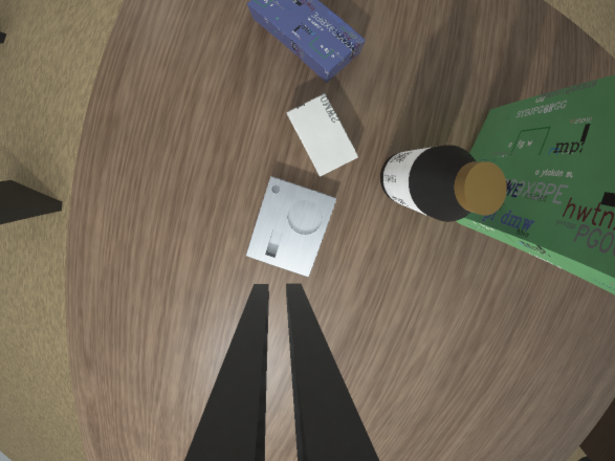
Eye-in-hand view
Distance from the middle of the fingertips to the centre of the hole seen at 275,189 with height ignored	3.7 cm
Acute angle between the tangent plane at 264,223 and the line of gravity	90°
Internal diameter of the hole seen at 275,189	0.8 cm
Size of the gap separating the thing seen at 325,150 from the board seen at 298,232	1.5 cm
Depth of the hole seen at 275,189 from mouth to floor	0.6 cm
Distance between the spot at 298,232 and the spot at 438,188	16.3 cm
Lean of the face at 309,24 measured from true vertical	90°
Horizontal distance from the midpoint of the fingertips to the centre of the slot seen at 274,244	3.4 cm
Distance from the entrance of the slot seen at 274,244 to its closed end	1.1 cm
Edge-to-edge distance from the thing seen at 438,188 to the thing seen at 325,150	3.1 cm
